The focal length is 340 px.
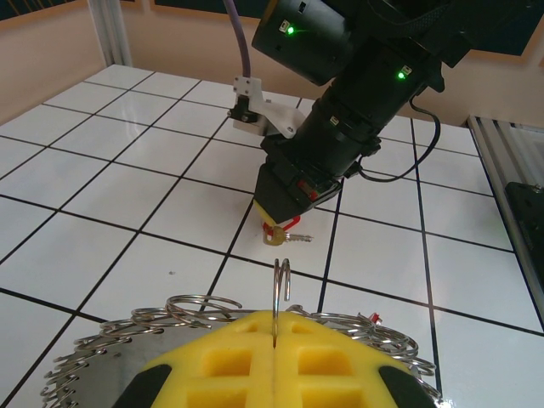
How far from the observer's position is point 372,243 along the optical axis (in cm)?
36.4

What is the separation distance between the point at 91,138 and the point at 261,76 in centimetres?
34.7

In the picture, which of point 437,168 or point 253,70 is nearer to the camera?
point 437,168

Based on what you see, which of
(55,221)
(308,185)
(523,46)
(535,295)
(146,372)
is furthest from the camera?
(523,46)

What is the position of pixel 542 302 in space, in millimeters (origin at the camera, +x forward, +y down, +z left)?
(320, 93, -262)

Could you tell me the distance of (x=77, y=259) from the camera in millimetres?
324

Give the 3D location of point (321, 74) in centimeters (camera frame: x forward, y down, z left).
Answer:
(23.3, -9.2, -3.6)

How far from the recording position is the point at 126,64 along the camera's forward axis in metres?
0.73

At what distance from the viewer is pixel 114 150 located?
18.17 inches

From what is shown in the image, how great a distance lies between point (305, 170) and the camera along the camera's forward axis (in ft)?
0.90

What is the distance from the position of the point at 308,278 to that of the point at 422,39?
218 millimetres

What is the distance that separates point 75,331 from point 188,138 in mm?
305

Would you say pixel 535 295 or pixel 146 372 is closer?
pixel 146 372

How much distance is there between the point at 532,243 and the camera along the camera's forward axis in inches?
14.62

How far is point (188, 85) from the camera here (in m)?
0.63

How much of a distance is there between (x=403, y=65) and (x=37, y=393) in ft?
1.11

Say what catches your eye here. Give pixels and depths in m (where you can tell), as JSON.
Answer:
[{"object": "keyring", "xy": [274, 237]}, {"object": "tiles", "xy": [127, 204], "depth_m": 0.385}]

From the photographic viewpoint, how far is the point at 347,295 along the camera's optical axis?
1.031ft
